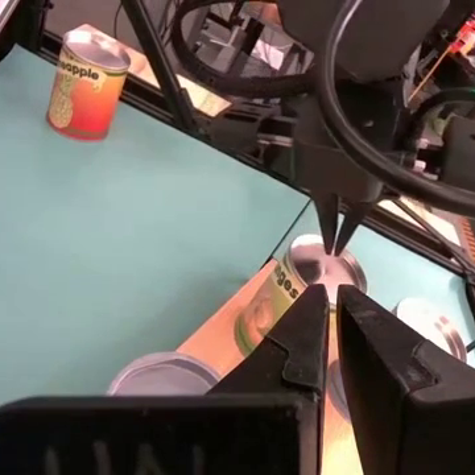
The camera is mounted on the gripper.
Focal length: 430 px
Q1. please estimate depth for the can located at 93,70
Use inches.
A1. 17.2 inches

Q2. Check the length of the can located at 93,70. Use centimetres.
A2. 11.5 centimetres

